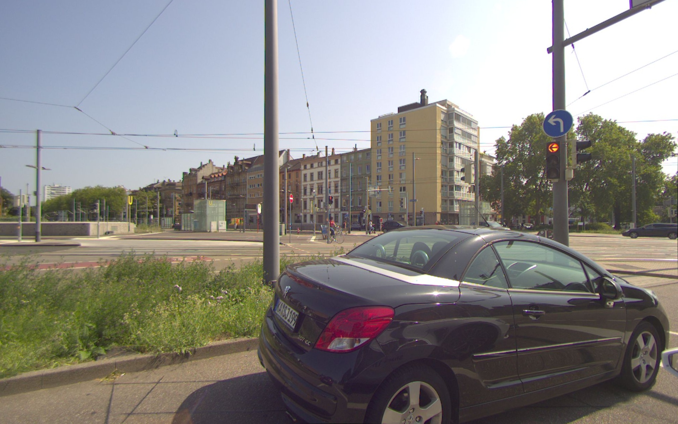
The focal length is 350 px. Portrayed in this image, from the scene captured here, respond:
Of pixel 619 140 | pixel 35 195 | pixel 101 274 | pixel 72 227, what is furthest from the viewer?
pixel 619 140

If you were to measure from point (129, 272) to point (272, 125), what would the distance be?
344 centimetres

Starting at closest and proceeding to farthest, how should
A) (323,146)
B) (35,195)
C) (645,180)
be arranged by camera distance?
(35,195)
(323,146)
(645,180)

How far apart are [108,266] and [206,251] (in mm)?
9960

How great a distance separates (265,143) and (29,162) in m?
25.1

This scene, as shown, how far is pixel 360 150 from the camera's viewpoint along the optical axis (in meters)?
77.6

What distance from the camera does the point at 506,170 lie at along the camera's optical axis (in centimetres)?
6184

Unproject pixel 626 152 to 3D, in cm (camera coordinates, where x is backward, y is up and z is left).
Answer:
(-5645, 964, -4635)

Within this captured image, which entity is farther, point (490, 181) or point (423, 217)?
point (423, 217)

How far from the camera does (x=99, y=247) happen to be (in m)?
17.9

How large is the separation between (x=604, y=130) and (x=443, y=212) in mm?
29393

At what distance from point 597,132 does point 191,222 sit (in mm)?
66450

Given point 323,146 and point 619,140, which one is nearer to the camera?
point 323,146

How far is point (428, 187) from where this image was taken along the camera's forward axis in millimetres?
65744

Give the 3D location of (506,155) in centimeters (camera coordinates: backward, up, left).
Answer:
(-6571, 1061, -3117)

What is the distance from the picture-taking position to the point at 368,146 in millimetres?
75282

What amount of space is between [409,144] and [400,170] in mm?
5356

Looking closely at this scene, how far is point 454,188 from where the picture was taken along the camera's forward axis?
2676 inches

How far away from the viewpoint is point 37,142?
23.0 meters

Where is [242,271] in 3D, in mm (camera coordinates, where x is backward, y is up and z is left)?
(-7532, -1195, 2146)

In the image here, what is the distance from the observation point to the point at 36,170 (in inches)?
905

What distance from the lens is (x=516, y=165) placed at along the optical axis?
225 feet
